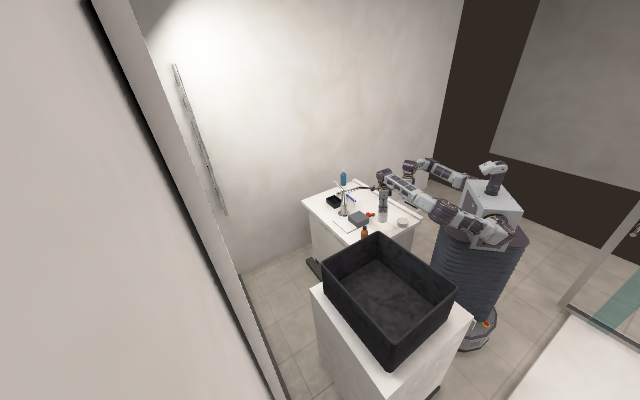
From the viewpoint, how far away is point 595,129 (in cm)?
354.0

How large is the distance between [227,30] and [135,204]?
1.943m

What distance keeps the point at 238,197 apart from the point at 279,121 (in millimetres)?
798

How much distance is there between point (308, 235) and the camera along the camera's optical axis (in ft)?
9.506

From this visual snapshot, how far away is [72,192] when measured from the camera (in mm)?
84

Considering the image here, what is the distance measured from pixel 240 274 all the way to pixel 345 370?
164.8 centimetres

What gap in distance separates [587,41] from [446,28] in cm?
251.9

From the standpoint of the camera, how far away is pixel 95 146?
4.81 inches

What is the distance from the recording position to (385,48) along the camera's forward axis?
91.66 inches

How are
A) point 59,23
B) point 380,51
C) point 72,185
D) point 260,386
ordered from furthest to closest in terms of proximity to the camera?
point 380,51 > point 260,386 > point 59,23 > point 72,185

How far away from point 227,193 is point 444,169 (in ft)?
5.972

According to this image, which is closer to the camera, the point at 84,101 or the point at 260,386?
the point at 84,101

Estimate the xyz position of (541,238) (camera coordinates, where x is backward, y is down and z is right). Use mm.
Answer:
(-2749, 456, 2625)

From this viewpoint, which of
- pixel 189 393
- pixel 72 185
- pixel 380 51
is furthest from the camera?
pixel 380 51

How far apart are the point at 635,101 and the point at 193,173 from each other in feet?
17.857

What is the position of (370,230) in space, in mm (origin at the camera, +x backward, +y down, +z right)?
(-1797, 236, 391)

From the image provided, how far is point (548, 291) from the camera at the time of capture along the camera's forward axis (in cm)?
218.1

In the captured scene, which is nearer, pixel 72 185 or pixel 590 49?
pixel 72 185

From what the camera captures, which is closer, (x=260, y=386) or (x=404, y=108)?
(x=260, y=386)

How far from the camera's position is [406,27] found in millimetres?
2352

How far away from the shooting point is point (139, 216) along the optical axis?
0.149 metres

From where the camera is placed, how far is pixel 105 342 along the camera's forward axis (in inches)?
2.77

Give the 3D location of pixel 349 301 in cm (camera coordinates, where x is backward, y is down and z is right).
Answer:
(-107.6, 47.1, 13.7)
